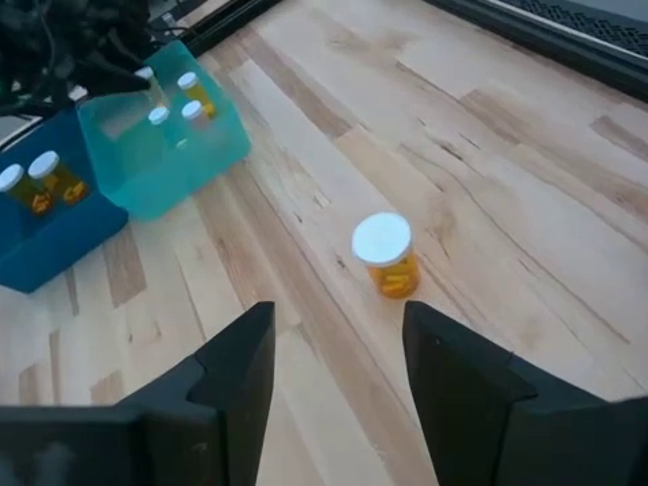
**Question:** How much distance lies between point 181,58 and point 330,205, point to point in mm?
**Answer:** 380mm

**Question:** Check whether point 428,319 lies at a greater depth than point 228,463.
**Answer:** yep

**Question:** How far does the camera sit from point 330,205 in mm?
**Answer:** 461mm

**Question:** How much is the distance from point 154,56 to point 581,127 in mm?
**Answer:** 598mm

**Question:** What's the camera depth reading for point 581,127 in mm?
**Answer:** 419mm

